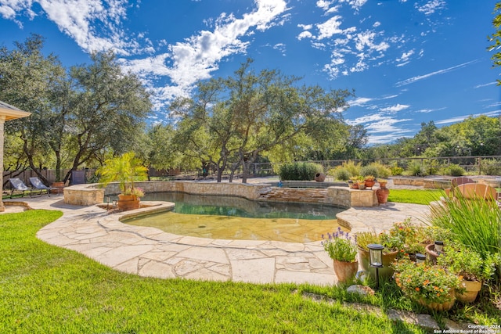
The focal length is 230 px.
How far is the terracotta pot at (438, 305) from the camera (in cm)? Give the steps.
Opposite edges: (418, 303), (454, 292)
True span ≈ 30.0 cm
Span in the image = √((454 − 418)² + (303 − 292)²) = 38 px
Depth = focal length × true span ÷ span in the image = 230 × 30.0 ÷ 38 = 181.6 cm
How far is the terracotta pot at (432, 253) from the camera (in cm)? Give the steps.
Opposite edges: (429, 244), (434, 264)
True span ≈ 21.0 cm
Span in the image = √((434 − 429)² + (264 − 244)²) = 21 px
Depth = focal length × true span ÷ span in the image = 230 × 21.0 ÷ 21 = 230.0 cm
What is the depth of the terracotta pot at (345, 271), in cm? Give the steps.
Opposite edges: (333, 268), (358, 268)
True span ≈ 25.1 cm
Span in the image = 358 − 333 = 25 px
Depth = focal length × true span ÷ span in the image = 230 × 25.1 ÷ 25 = 230.9 cm
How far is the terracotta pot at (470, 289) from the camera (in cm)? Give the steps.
Opposite edges: (473, 280), (464, 302)
True span ≈ 19.4 cm
Span in the image = √((473 − 464)² + (302 − 280)²) = 24 px
Depth = focal length × true span ÷ span in the image = 230 × 19.4 ÷ 24 = 185.9 cm
